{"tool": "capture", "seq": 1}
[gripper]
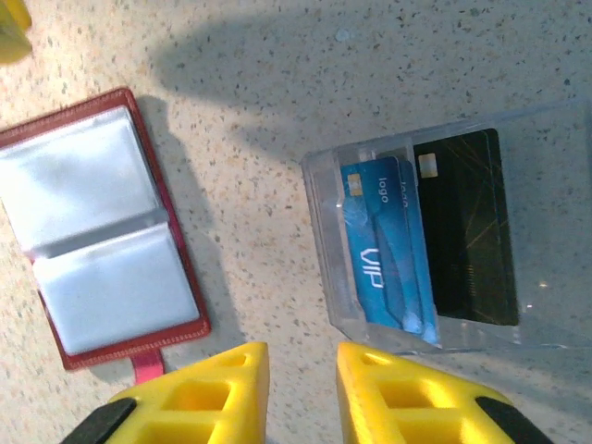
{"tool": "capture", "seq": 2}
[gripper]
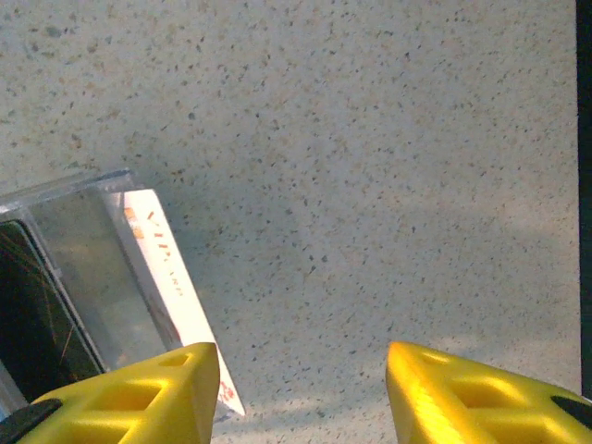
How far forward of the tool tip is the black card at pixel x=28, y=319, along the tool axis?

It's 28 millimetres.

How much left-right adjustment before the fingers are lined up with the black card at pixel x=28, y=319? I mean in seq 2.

95 millimetres left, approximately.

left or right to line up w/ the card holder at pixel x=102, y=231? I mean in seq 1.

Easy: left.

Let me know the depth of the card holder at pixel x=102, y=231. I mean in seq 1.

About 219 millimetres.

